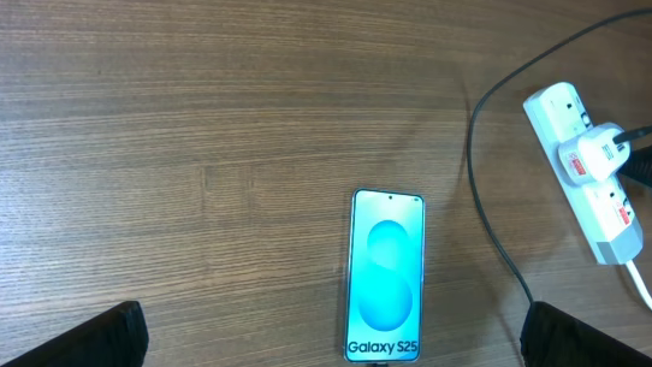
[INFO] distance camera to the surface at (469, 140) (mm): 395
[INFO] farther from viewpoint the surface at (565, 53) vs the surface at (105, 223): surface at (565, 53)
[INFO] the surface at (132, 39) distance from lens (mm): 314
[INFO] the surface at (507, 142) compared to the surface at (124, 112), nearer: surface at (124, 112)
